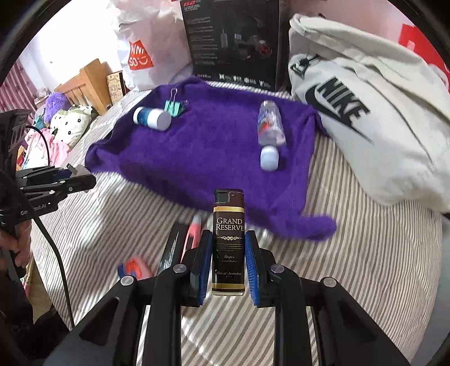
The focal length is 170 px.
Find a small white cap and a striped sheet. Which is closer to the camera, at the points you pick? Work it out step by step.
Small white cap: at (269, 153), depth ≈ 20.5 cm
Striped sheet: at (372, 233), depth ≈ 16.4 cm
Compare the depths: 16.4 < 20.5
Closer to the camera: striped sheet
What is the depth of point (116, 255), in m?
0.18
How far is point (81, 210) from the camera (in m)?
0.22
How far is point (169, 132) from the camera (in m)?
0.27
